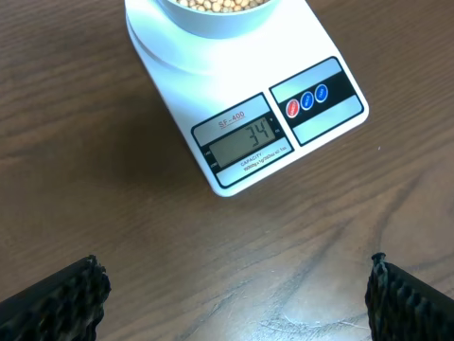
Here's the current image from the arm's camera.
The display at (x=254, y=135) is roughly 20 millimetres across.
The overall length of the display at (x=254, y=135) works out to 51 millimetres.
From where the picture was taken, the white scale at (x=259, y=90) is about 252 millimetres away.
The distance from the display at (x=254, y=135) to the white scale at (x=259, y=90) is 38 millimetres.
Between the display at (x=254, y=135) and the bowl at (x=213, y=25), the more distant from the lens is the display.
